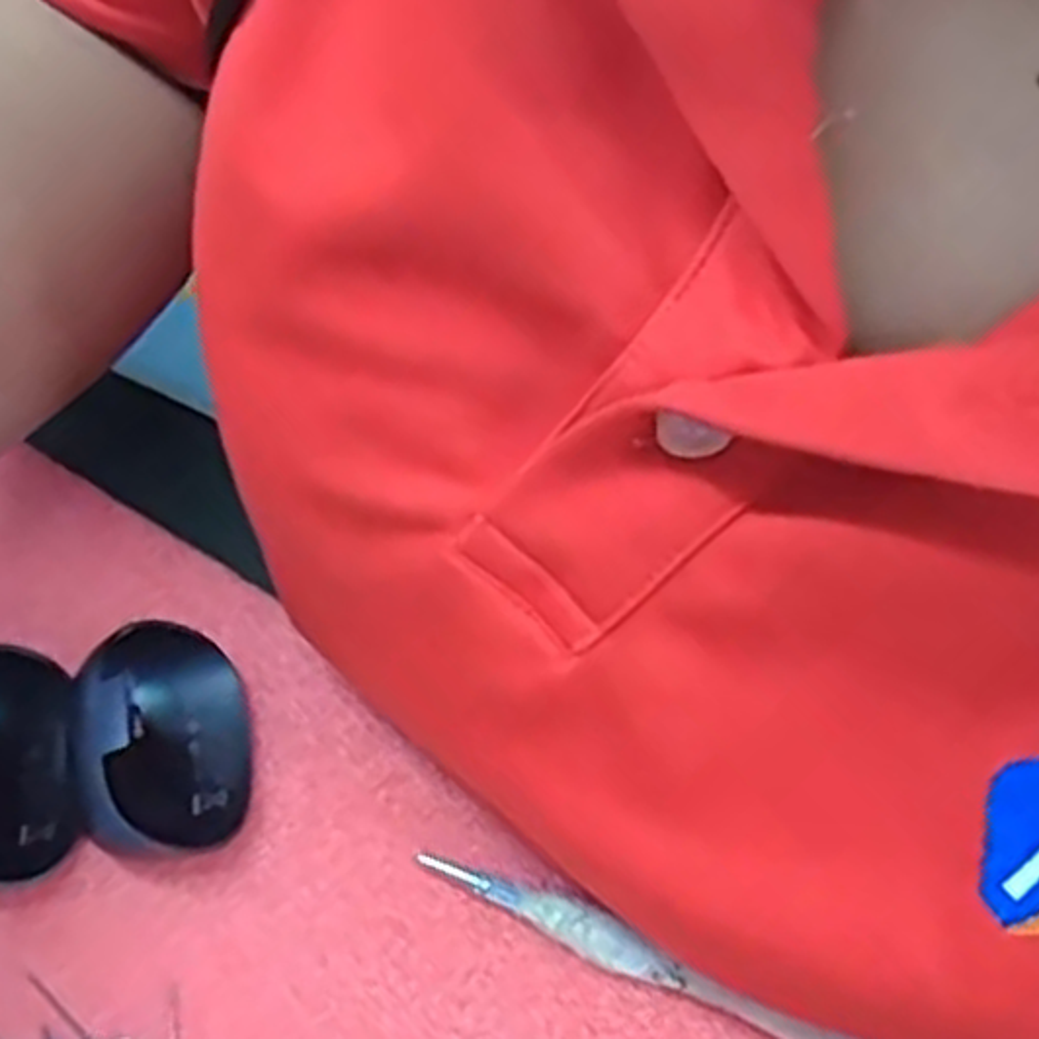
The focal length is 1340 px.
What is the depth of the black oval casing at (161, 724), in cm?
30.9
